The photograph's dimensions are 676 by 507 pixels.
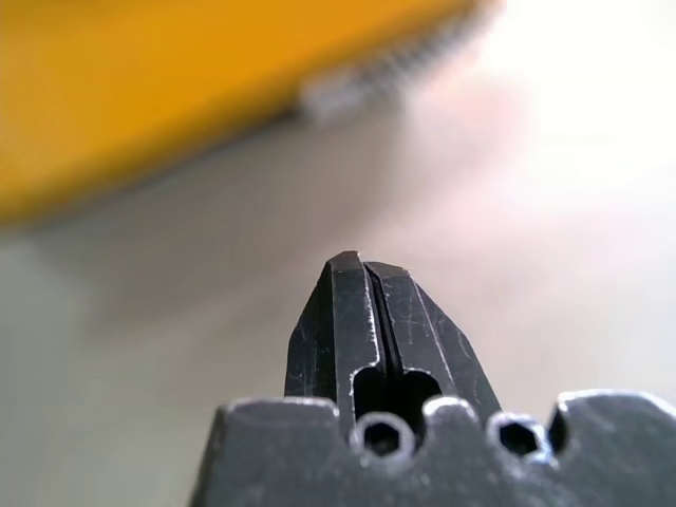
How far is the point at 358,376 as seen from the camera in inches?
2.40

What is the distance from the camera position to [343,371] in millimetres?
61

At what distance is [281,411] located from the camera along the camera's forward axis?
0.053m

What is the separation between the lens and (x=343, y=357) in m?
0.063

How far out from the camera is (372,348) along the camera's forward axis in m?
0.064

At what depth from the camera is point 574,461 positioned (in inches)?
1.84

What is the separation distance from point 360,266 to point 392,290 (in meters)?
0.010

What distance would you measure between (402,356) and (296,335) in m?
0.021

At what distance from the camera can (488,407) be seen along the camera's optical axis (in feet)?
0.199

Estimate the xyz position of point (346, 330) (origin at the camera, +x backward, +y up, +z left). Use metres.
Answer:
(-0.067, -0.012, -0.002)

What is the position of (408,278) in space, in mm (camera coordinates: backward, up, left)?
(-82, -5, -15)

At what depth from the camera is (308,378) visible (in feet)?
0.210

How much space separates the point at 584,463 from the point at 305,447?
0.103ft

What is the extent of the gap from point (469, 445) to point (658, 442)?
0.023 m

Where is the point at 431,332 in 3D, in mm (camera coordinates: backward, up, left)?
(-70, -13, -17)

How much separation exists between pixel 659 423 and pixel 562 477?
1.7cm

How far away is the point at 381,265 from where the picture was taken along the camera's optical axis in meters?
0.088
